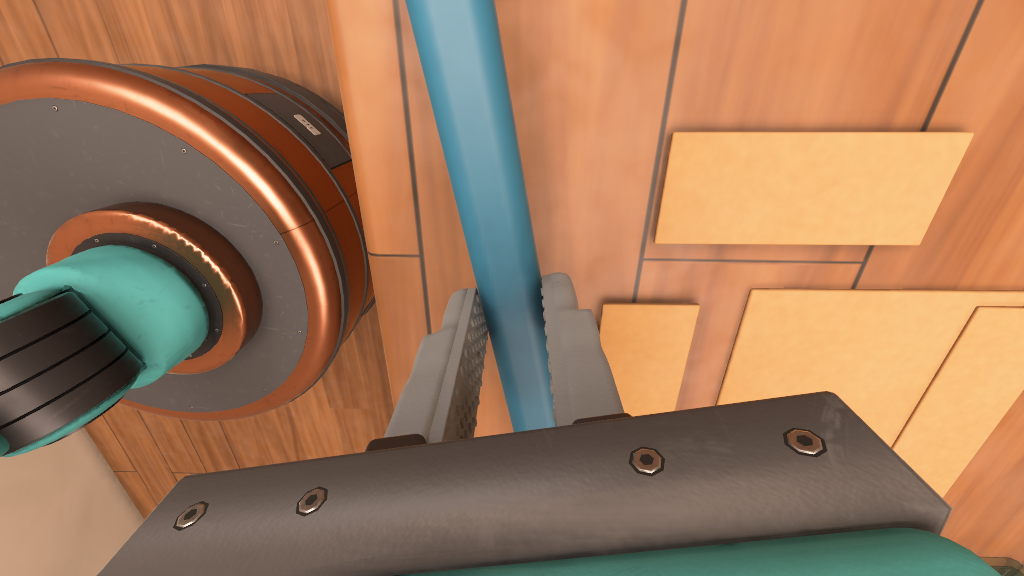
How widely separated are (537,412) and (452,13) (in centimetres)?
14.0

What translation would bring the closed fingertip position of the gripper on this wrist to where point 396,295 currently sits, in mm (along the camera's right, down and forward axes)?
(-62, -2, 58)

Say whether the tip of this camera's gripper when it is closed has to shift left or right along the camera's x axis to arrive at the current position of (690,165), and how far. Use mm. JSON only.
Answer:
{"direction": "right", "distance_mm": 77}

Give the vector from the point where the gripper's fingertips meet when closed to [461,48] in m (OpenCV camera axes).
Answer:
(-0.014, -0.070, -0.046)

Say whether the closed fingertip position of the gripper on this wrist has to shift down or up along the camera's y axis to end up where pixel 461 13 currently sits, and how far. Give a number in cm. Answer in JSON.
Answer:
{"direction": "up", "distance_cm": 7.7}

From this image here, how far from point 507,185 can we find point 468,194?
0.49 inches

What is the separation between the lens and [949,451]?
0.805 ft

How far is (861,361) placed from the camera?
220 mm

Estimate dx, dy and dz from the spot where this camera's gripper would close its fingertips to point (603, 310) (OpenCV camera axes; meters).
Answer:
(0.047, 0.006, 0.054)

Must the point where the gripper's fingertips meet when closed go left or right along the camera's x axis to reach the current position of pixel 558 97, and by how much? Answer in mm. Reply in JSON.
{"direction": "right", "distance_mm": 19}

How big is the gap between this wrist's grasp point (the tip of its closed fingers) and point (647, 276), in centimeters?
8.6

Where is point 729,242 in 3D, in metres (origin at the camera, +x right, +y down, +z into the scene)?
(0.103, -0.021, 0.188)

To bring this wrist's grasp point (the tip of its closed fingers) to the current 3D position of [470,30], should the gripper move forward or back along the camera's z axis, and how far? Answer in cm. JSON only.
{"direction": "back", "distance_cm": 4.8}

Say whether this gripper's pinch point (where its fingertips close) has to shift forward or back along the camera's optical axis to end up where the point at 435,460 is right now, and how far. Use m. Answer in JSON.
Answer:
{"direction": "back", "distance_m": 0.090}

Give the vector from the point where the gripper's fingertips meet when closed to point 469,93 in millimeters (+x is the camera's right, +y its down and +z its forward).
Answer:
(-13, -60, -41)

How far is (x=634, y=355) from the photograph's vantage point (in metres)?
0.22

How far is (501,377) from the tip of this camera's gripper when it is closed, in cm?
3.2

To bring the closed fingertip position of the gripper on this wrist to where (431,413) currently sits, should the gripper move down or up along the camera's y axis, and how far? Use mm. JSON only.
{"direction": "down", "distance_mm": 23}

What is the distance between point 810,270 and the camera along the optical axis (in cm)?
19.9
